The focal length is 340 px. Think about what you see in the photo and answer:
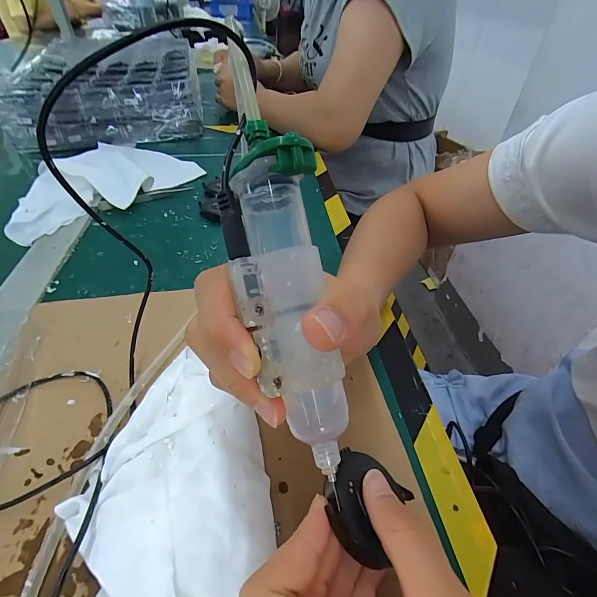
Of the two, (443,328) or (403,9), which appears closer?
(403,9)

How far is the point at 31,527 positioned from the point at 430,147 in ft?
2.753

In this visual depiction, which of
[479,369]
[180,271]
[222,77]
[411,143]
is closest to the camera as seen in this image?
[180,271]

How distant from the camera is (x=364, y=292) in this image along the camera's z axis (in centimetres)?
22.5

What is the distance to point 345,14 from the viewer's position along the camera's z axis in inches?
19.69

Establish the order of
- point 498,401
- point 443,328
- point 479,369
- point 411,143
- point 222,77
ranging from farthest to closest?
point 443,328, point 479,369, point 411,143, point 222,77, point 498,401

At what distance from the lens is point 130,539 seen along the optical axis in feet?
0.480

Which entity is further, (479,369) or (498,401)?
(479,369)

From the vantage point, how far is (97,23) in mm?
1753

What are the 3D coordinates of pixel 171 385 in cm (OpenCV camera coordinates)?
(-8.3, 5.6, 21.5)

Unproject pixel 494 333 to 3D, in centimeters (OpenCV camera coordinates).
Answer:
(59.8, 10.9, 104.6)

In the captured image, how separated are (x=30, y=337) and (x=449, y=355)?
1219 mm

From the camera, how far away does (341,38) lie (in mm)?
502

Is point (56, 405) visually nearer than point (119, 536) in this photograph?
No

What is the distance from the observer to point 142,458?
178 millimetres

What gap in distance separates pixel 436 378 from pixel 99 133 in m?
0.650

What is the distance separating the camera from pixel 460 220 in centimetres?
31.6

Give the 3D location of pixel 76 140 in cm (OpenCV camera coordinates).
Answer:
(-36.7, -25.9, 54.8)

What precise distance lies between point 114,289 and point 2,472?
160 mm

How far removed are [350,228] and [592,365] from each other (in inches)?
10.68

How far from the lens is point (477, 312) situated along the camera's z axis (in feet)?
3.696

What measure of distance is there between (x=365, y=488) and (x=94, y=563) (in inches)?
4.94

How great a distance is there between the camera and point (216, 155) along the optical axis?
0.536 metres
